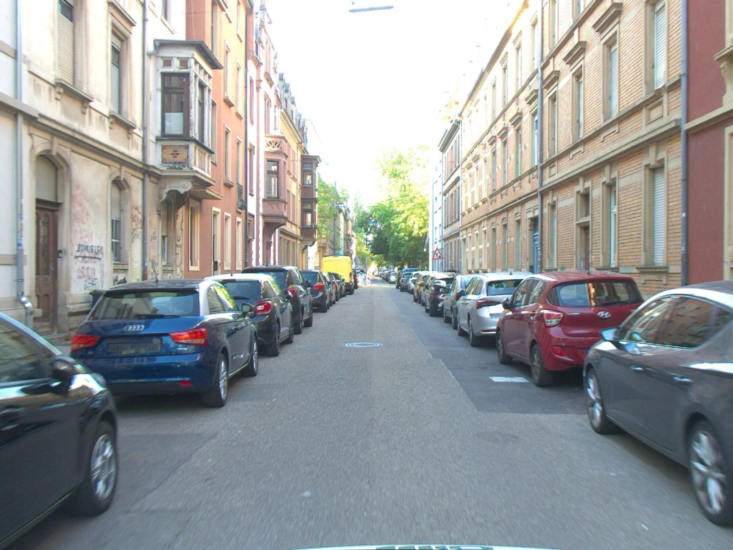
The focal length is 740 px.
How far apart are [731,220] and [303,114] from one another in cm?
5398

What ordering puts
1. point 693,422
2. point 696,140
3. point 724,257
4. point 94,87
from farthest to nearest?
point 94,87 > point 696,140 > point 724,257 > point 693,422

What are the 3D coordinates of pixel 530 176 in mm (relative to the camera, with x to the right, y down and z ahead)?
(6237, -3555, 27893)

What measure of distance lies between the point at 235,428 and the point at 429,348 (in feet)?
25.1

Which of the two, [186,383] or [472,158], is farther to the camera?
[472,158]

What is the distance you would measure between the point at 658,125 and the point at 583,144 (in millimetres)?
5529

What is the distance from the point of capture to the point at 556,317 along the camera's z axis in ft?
32.2

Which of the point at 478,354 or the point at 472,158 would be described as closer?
the point at 478,354

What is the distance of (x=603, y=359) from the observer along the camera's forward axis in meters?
6.94

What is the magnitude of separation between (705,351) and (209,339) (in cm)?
521

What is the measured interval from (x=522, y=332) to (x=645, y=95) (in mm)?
7905

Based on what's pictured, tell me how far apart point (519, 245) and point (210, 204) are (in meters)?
12.8

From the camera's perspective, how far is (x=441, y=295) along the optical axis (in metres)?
24.1

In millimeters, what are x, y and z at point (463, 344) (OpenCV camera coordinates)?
(2024, 1382, 15343)

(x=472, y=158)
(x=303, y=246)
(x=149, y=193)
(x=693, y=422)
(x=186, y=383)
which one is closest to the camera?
(x=693, y=422)

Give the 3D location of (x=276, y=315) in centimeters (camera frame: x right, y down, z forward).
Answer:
(-163, 69, 1338)

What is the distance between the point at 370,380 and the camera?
10.0 metres

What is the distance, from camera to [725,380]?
4.46 m

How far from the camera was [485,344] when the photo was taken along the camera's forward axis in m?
15.5

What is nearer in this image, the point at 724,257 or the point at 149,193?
the point at 724,257

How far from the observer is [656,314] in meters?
6.02

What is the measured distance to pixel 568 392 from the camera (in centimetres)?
945

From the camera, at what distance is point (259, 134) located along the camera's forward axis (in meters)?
38.8
